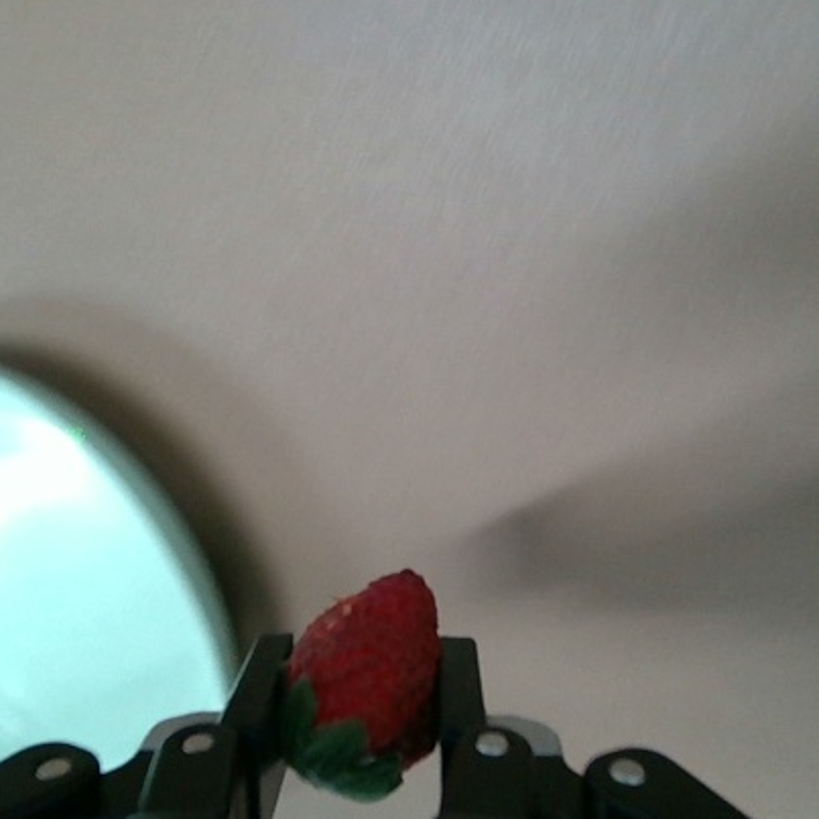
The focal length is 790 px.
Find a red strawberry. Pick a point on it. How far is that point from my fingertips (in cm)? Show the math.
Where the fingertips would meet: pixel (370, 683), depth ≈ 16.4 cm
Red strawberry: pixel (364, 675), depth ≈ 13.0 cm
Forward = object depth − fingertip depth = 13.0 − 16.4 = -3.4 cm
Right of the fingertips ≈ 0.1 cm
Down from the fingertips ≈ -1.4 cm
Straight-line distance = √(forward² + right² + down²) = √((-3.4)² + 0.1² + (-1.4)²) = 3.7 cm
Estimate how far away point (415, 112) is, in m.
0.19
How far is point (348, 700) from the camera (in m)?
0.13
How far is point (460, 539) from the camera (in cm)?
22.2
